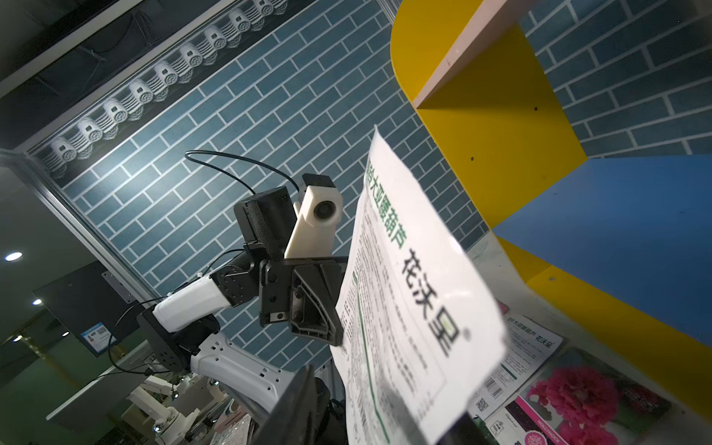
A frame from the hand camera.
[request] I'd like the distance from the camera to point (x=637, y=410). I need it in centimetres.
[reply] 27.5 cm
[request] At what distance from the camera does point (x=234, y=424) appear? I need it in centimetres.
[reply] 78.4 cm
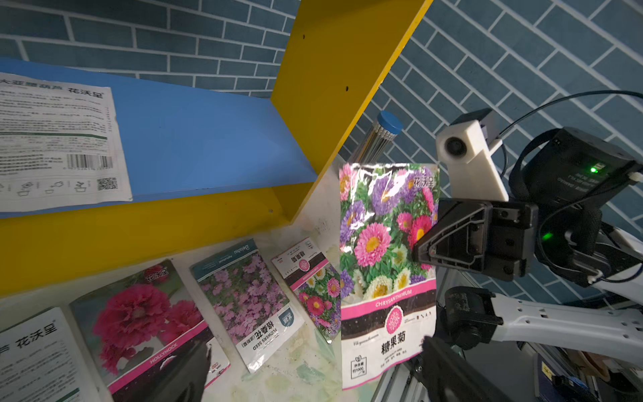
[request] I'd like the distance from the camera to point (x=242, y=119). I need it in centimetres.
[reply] 38.4 cm
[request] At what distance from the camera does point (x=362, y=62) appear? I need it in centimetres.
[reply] 29.5 cm
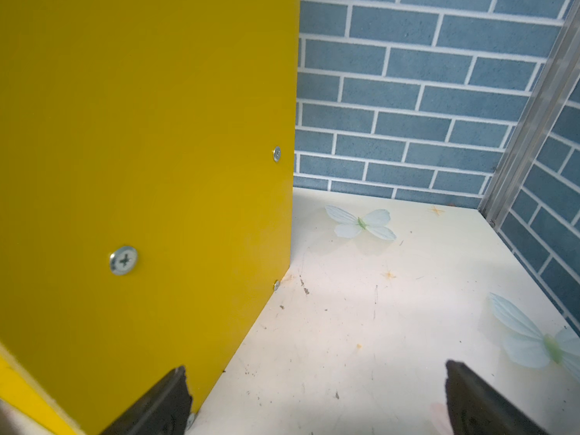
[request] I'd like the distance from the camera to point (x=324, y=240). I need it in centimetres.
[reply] 35.8 cm
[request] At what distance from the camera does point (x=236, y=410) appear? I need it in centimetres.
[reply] 18.7 cm
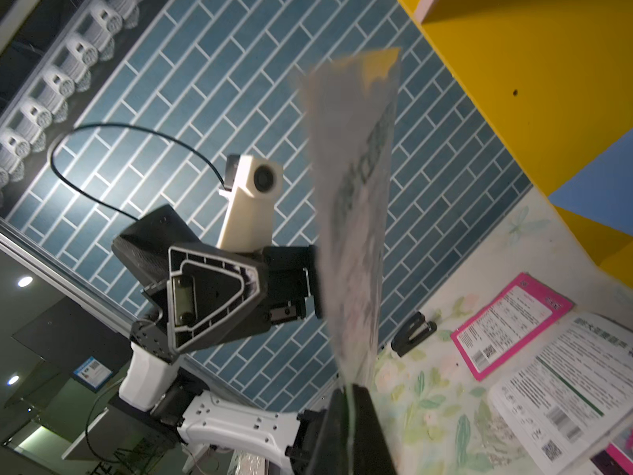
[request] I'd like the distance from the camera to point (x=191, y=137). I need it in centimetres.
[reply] 63.1 cm
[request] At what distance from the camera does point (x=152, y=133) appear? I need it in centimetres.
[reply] 62.7 cm
